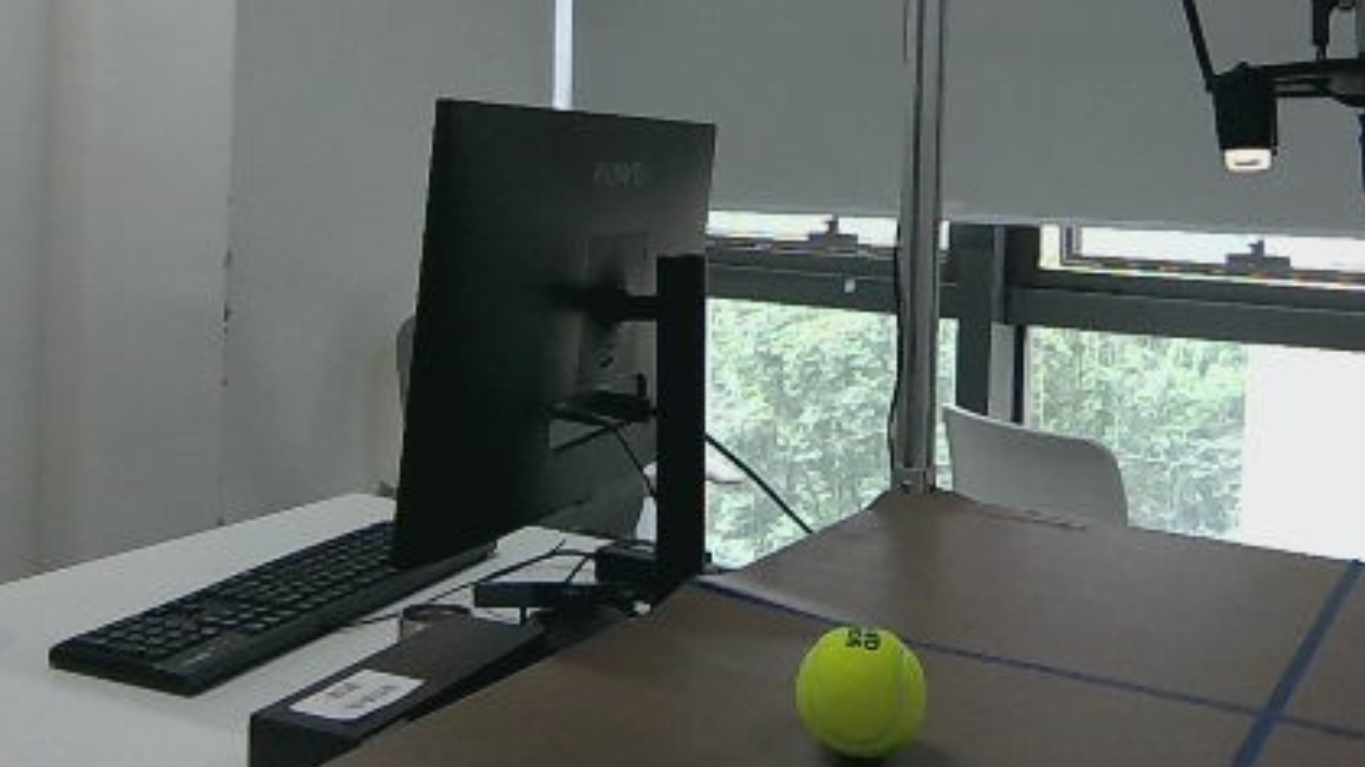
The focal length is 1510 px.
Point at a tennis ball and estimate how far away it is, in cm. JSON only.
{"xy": [862, 680], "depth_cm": 78.1}
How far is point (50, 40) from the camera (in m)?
2.417
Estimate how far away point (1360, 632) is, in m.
1.035
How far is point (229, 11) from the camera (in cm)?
228.5
